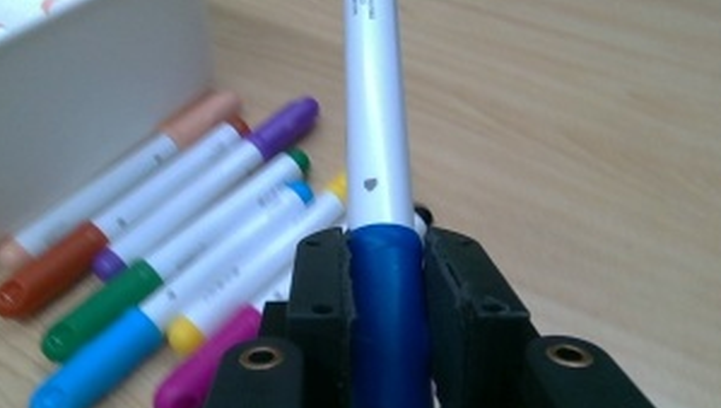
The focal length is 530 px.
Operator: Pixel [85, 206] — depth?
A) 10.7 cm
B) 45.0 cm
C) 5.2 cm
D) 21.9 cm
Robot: D)
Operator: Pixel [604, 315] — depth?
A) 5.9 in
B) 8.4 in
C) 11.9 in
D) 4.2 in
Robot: B)
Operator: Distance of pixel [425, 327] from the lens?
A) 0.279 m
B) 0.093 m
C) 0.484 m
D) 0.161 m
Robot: B)
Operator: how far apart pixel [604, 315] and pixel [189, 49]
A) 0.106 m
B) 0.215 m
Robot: B)
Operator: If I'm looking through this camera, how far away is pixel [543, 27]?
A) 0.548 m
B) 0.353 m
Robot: B)
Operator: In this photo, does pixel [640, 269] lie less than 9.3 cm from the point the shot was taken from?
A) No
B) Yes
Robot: A)
